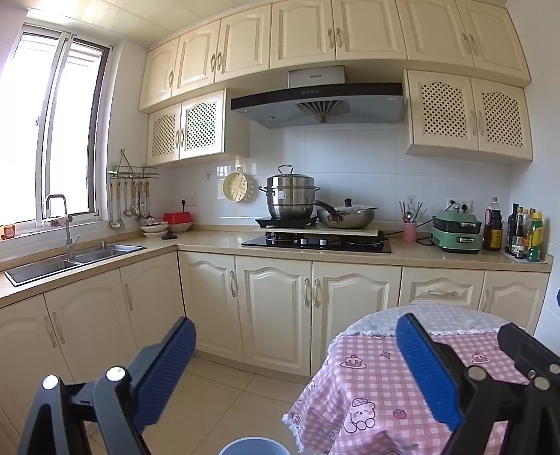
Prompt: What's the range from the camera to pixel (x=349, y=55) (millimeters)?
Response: 1124

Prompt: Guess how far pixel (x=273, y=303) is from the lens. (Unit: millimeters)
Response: 1284

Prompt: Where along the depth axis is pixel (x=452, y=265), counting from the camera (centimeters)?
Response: 95.0

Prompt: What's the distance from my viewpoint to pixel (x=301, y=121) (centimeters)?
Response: 159.9

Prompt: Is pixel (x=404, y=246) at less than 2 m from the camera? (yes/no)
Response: Yes

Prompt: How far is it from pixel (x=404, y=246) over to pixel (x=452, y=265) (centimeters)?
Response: 32.4

